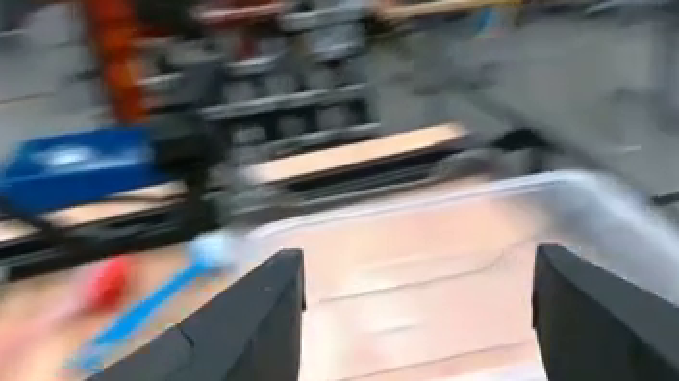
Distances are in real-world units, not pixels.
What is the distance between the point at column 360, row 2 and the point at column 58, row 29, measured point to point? 1.40 metres
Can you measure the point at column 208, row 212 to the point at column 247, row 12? 1.73 metres
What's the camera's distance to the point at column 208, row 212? 0.73 metres
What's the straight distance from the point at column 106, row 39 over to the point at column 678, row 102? 2.82 metres
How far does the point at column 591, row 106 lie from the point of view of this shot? 3.25 metres
